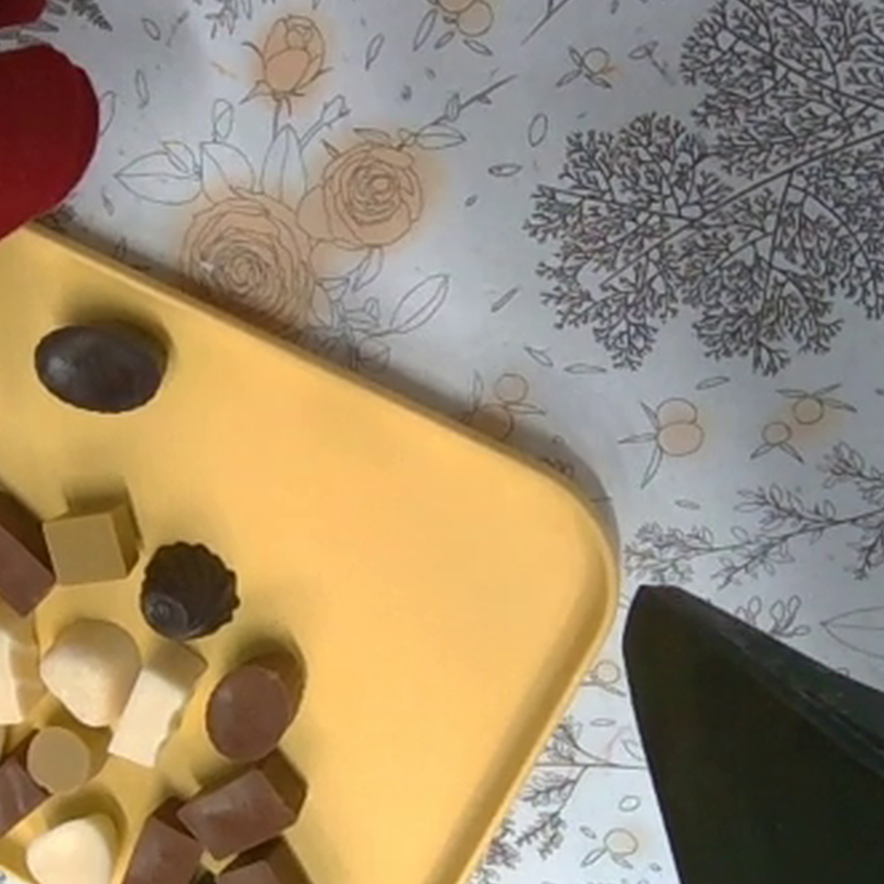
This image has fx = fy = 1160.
Question: What distance separates the chocolate at column 190, row 599 from the camera? I need it in millimetres. Leave out the unit.
Answer: 334

Question: distance from camera to the yellow tray? I need it in millimetres. Leave out the unit.
Answer: 320

Question: Would the chocolate at column 190, row 599 go between two walls 60 mm apart?
Answer: Yes

